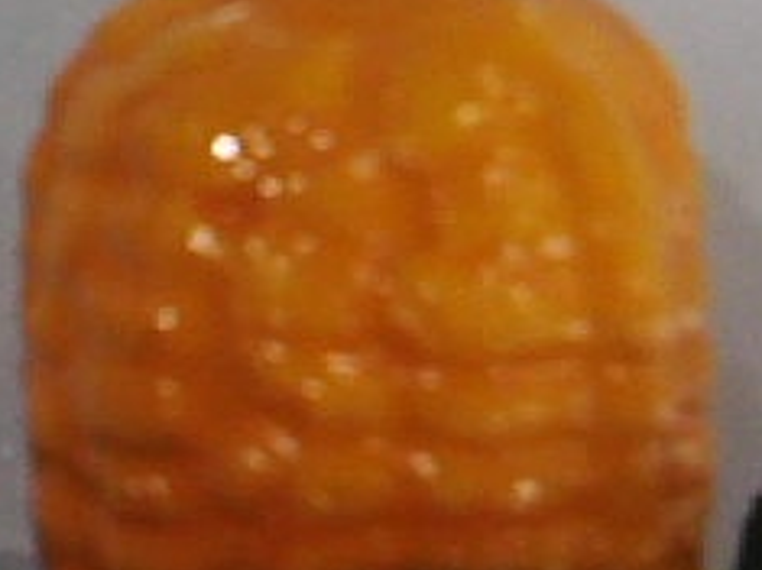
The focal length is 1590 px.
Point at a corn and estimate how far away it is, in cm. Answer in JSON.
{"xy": [368, 335], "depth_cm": 8.8}
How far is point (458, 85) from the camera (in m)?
0.090
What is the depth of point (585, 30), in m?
0.095
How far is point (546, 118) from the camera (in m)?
0.090
